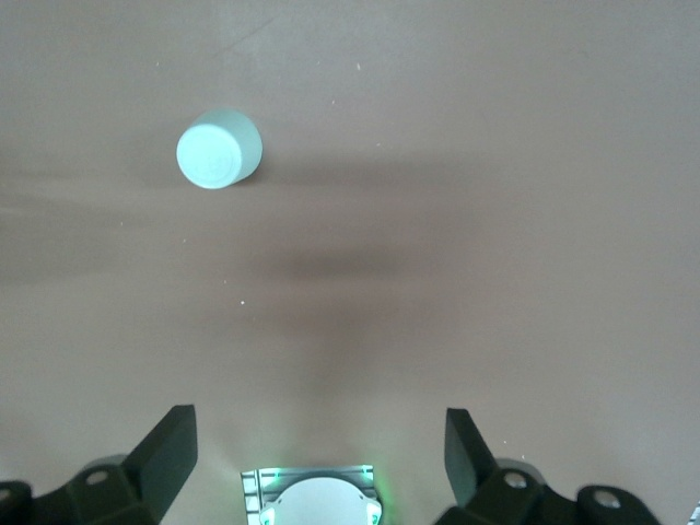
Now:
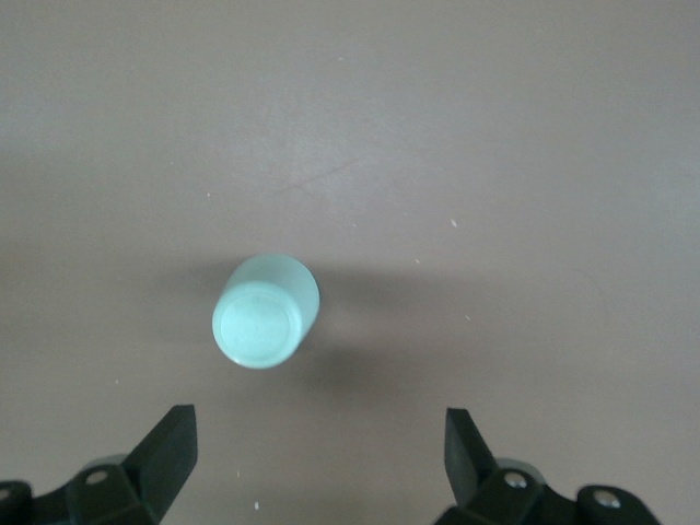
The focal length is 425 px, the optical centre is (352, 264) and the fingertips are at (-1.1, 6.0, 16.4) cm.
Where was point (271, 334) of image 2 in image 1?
[220, 163]
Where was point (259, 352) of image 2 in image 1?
[214, 177]
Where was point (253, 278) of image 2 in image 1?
[203, 122]
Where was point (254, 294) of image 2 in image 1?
[205, 134]
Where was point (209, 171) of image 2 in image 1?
[153, 43]
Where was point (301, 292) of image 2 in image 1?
[242, 134]
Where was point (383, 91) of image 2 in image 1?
out of view
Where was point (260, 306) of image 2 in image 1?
[210, 143]
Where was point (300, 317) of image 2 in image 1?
[240, 149]
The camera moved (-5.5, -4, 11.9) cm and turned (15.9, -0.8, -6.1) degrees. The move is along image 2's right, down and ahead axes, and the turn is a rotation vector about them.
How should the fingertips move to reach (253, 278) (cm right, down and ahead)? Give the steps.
Same point in image 1: (203, 122)
Lens distortion: small
With the camera's turn undone = (203, 122) rotated by (-15.9, 0.8, 6.1) degrees = (227, 231)
Shift in y = 231 - 278 = -47 px
Pixels from centre = 231 - 264 = -33 px
Depth = (focal length * move down - pixels from centre * move ahead) / shift = (425 * (-4) - (-33) * 11.9) / (-47) = (-1700 - (-392.7)) / (-47) = -1307.3 / (-47) = 27.8 cm
Right of the camera = (x - centre x) * depth / focal length = (253 - 352) * 27.8 / 425 = -6.5 cm
Down from the camera = (y - centre y) * depth / focal length = (278 - 264) * 27.8 / 425 = 0.9 cm
From the fingertips = (right, down, depth) - fingertips = (-6.5, 0.9, 27.8) - (-1.1, 6.0, 16.4) = (-5.4, -5.1, 11.4) cm
Would closing now pinch that exact spot? no
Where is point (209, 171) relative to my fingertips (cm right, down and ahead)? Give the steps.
Same point in image 1: (153, 43)
Lens distortion: small, but the point shifts too little to triangulate reliably
Depth ≈ 33.1 cm
Right of the camera = (x - centre x) * depth / focal length = (209 - 352) * 33.1 / 425 = -11.1 cm
Down from the camera = (y - centre y) * depth / focal length = (171 - 264) * 33.1 / 425 = -7.2 cm
From the fingertips = (right, down, depth) - fingertips = (-11.1, -7.2, 33.1) - (-1.1, 6.0, 16.4) = (-10.0, -13.2, 16.7) cm
Would closing now pinch that exact spot? no
